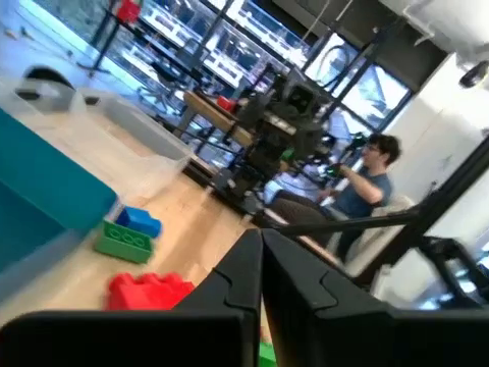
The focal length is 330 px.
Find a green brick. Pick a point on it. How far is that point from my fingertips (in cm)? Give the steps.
Where the fingertips would meet: pixel (264, 244), depth: about 11.0 cm
Green brick: pixel (123, 243), depth: about 36.8 cm
Ahead = object depth - fingertip depth = 36.8 - 11.0 = 25.8 cm
Right of the fingertips: about -13.3 cm
Down from the fingertips: about 4.4 cm
Total distance = sqrt(ahead^2 + right^2 + down^2) = sqrt(25.8^2 + (-13.3)^2 + 4.4^2) = 29.4 cm
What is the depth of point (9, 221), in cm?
32.1
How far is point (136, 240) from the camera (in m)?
0.38
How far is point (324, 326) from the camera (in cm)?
5.3
